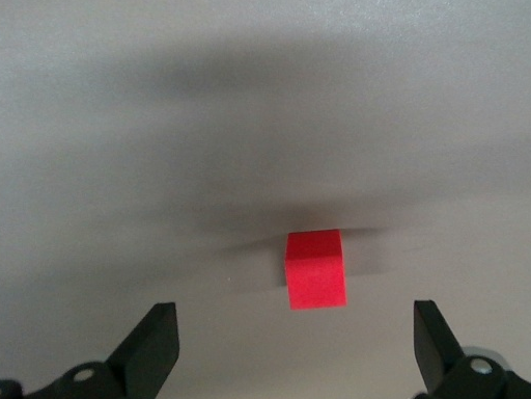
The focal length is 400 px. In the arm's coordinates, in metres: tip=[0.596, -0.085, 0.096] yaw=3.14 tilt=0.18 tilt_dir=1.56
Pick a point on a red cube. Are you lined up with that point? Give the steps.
Red cube: pixel (314, 254)
Going straight down, the gripper lands at: (304, 205)
Gap right in the image: about 0.006 m
Gap up in the image: about -0.020 m
Image right, in the arm's axes = (cos(yaw), sin(yaw)) = (cos(3.14), sin(3.14)) = (-1.000, 0.002)
Image up, in the arm's axes = (-sin(yaw), cos(yaw)) = (-0.002, -1.000)
Move = gap right * image right + gap up * image up = 0.006 * (-1.000, 0.002) + (-0.020) * (-0.002, -1.000) = (-0.006, 0.020) m
Target = tip + move = (0.596, -0.085) + (-0.006, 0.020) = (0.590, -0.065) m
Distance to move = sqrt((-0.006)^2 + 0.020^2) = 0.021 m
Lined up (within 0.02 m)? 0.021 >= 0.02, so no
